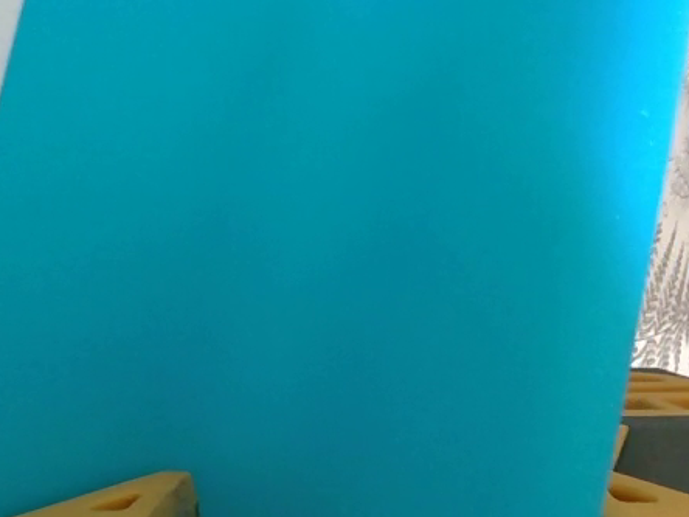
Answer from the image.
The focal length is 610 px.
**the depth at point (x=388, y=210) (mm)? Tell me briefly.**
Looks like 67 mm.

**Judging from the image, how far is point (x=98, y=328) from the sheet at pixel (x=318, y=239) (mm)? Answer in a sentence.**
They're about 28 mm apart.

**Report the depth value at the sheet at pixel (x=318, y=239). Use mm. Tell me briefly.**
Close to 69 mm.

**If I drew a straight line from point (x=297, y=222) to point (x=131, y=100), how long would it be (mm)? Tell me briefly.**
Just about 24 mm.

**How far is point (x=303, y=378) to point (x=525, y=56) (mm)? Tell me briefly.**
Somewhere around 43 mm.

